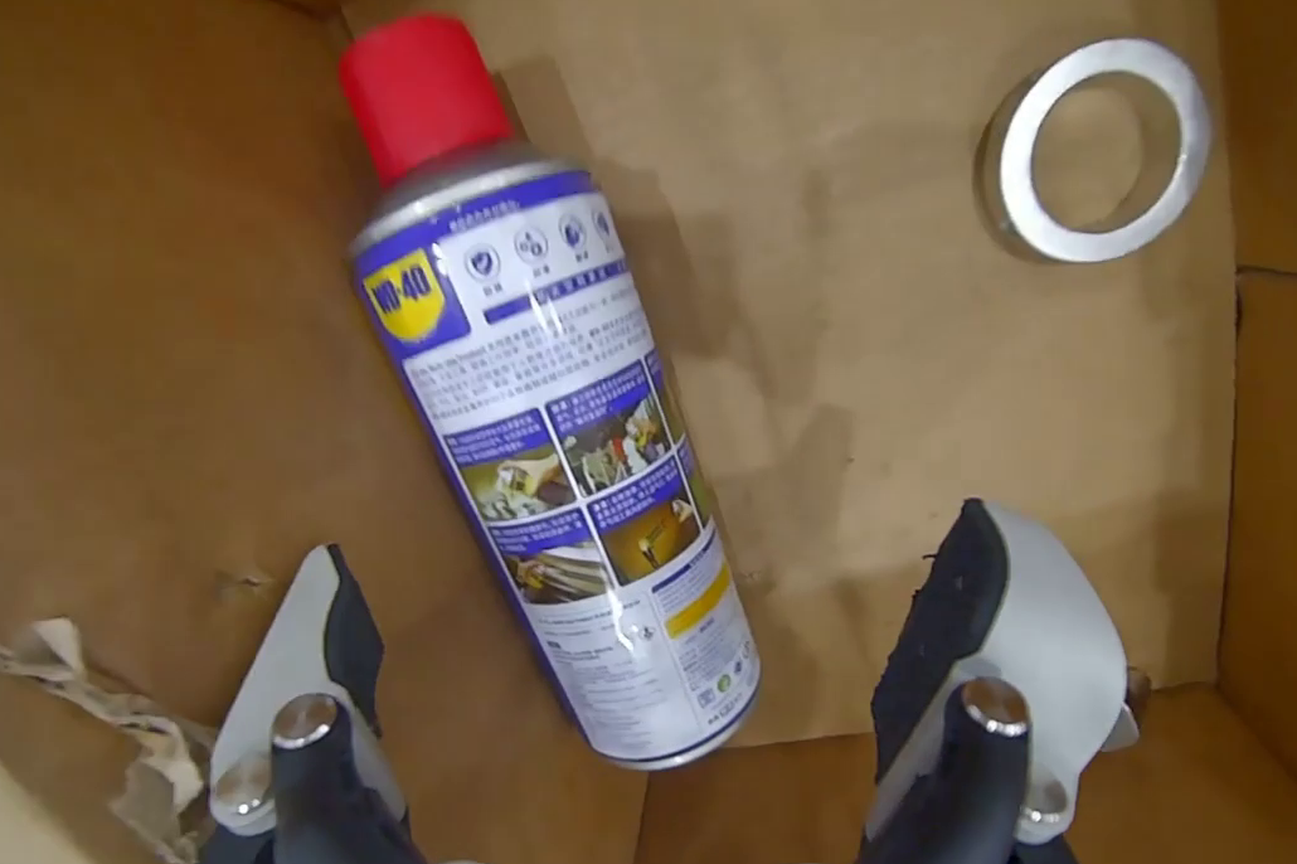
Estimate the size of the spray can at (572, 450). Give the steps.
Real size: about 19.6 cm
Endpoints: (386, 25), (705, 755)
Size in pixels = sqrt((705 - 386)^2 + (755 - 25)^2) = 797 px
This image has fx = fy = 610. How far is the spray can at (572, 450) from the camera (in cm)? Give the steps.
Depth = focal length * real size / size in pixels = 610 * 19.6 / 797 = 15.0 cm
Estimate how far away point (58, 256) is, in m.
0.094
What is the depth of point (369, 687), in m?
0.100
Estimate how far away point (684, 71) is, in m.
0.153
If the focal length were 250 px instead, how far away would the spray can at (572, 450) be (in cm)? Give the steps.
Depth = focal length * real size / size in pixels = 250 * 19.6 / 797 = 6.1 cm
